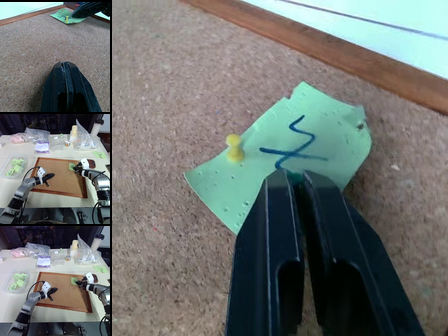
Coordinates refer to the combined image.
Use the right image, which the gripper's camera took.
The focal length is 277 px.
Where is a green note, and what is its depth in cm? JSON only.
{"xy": [322, 143], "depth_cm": 11.8}
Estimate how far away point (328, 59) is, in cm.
14.2
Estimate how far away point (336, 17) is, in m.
0.17
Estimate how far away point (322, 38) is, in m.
0.15
